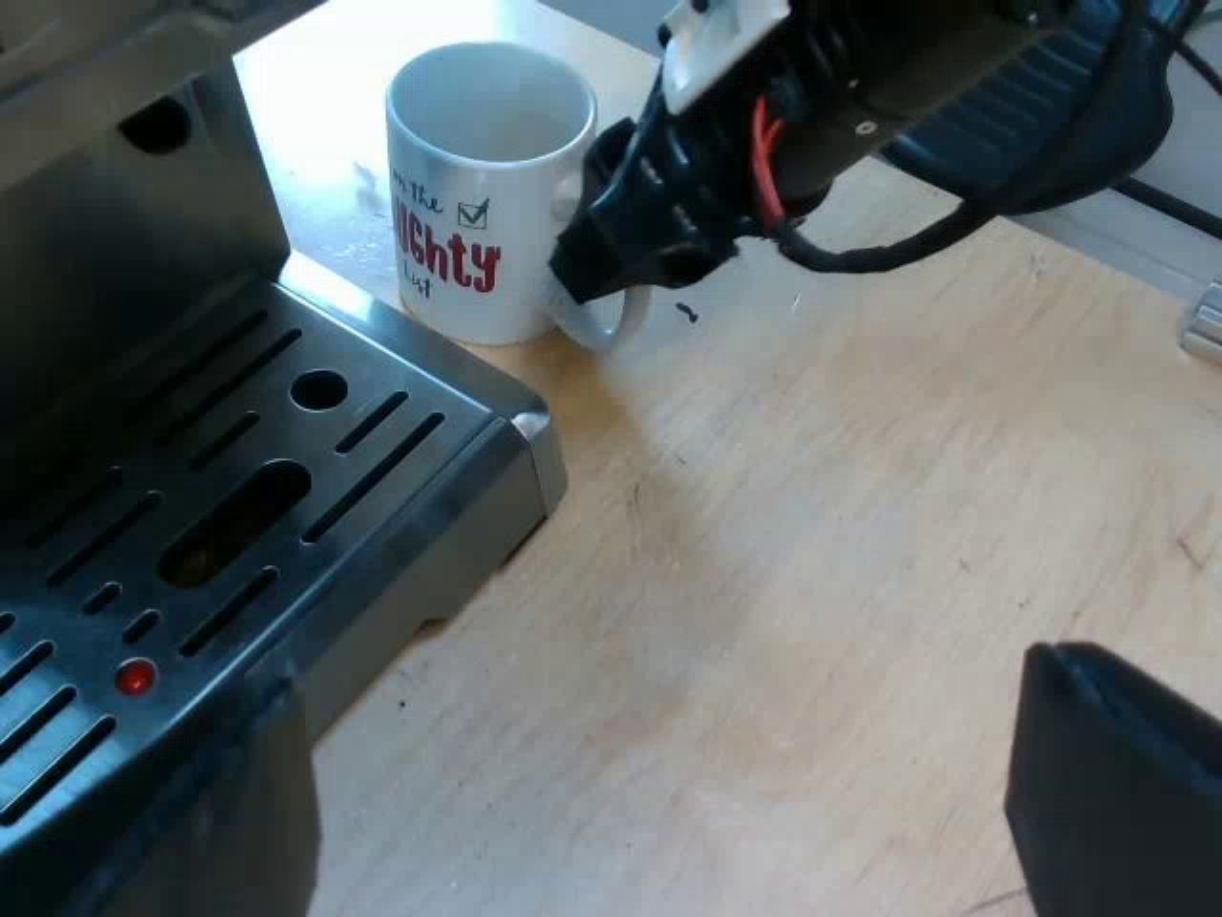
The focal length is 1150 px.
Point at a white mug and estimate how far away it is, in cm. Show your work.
Location: (478, 182)
Endpoints: (506, 43), (527, 338)
Size in the image = sqrt((527 - 506)^2 + (338 - 43)^2) = 296 px
Actual size ≈ 11.8 cm
Depth = focal length * actual size / size in the image = 1150 * 11.8 / 296 = 45.8 cm
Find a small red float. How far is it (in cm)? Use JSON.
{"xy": [134, 675], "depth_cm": 32.2}
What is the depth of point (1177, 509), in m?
0.48
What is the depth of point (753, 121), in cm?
33.7
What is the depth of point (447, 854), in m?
0.36
